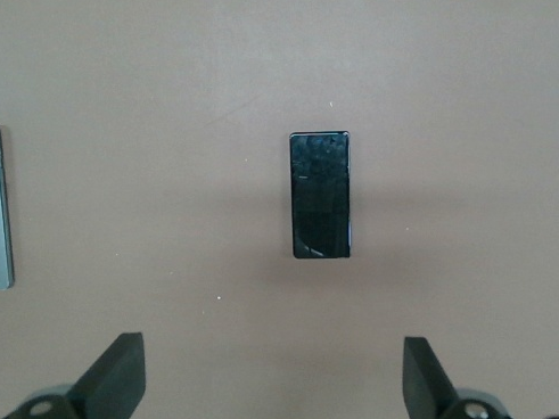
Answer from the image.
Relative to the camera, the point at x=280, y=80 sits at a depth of 52.3 centimetres.
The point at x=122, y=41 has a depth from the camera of 52.9 centimetres.
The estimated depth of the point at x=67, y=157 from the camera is 56.2 centimetres.
